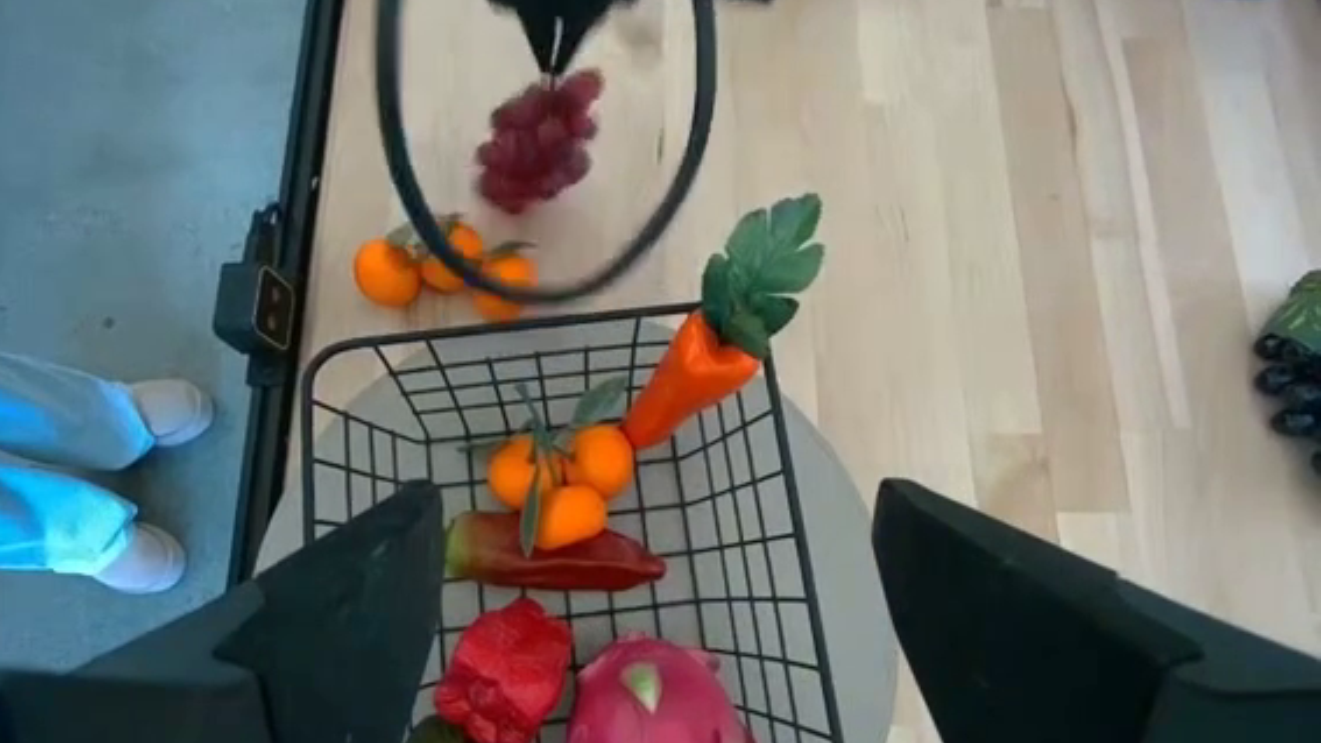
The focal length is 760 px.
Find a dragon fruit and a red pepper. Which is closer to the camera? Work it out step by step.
Dragon fruit: pixel (644, 725), depth ≈ 34.0 cm
Red pepper: pixel (555, 557), depth ≈ 42.2 cm
Comparison: 34.0 < 42.2
Answer: dragon fruit
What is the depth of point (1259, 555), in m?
0.45
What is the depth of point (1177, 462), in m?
0.47
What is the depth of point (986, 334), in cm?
49.0
